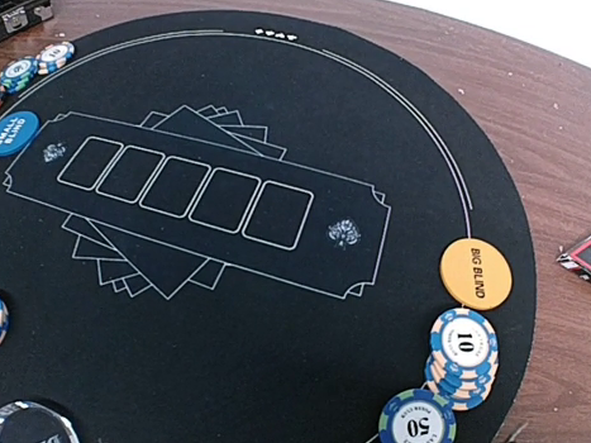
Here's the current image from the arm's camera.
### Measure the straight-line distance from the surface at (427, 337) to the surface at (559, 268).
It comes to 12.1 cm.

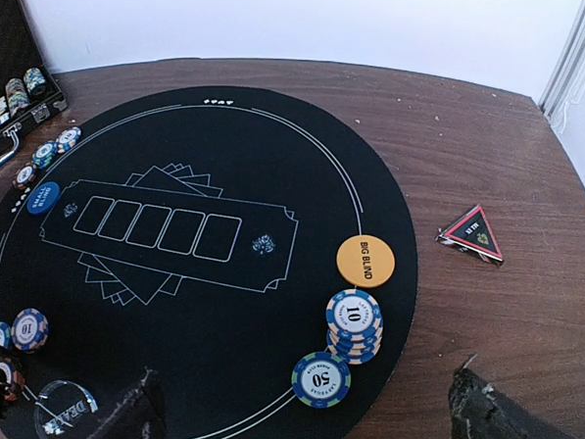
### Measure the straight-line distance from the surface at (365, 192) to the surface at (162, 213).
It comes to 19.7 cm.

